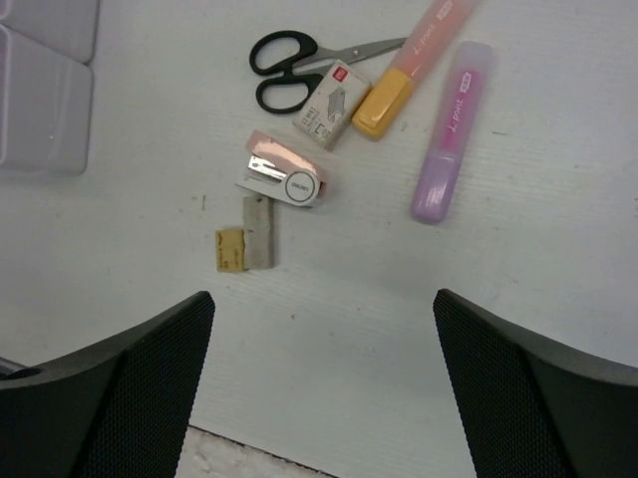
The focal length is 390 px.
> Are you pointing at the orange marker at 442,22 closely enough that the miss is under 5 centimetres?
no
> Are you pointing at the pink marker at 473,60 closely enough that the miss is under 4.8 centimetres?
no
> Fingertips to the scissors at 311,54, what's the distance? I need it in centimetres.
20.3 centimetres
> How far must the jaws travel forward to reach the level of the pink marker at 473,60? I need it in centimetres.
17.5 centimetres
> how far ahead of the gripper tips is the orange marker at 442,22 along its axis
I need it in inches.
7.5 inches
